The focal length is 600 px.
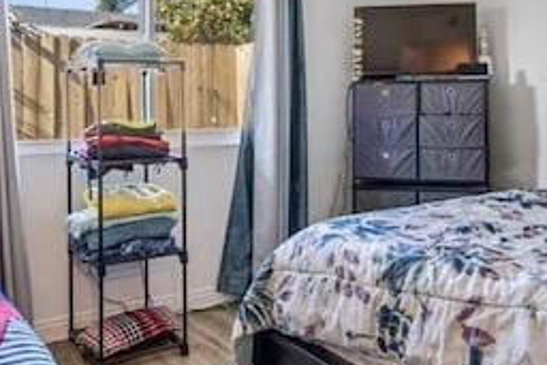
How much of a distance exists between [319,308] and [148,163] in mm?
1246

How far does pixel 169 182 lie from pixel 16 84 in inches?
37.6

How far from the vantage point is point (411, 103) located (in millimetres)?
3498

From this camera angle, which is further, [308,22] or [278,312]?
[308,22]

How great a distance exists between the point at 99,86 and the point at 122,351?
1.22 m

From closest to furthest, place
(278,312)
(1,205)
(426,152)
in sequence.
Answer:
1. (278,312)
2. (1,205)
3. (426,152)

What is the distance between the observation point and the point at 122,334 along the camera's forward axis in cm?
295

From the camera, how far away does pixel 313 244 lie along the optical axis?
2.11m

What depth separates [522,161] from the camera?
3.63 m

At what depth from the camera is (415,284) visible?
1717 millimetres

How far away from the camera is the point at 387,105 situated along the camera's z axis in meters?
3.56

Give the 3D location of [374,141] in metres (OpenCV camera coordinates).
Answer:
(0.63, -0.26, 3.62)

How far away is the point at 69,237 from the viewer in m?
3.05

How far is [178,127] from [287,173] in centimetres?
70

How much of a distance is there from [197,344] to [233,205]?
0.83 meters

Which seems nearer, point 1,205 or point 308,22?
point 1,205

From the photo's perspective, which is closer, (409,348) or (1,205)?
(409,348)

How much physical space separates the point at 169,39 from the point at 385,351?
2.32m

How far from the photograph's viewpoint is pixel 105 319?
3142 mm

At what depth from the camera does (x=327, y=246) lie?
2.05m

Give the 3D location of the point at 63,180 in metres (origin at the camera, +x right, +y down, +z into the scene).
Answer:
(-1.06, -0.03, 3.14)

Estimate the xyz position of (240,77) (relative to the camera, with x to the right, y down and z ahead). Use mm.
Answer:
(-200, -668, 3684)

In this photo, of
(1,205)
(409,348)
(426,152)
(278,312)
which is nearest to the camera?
(409,348)
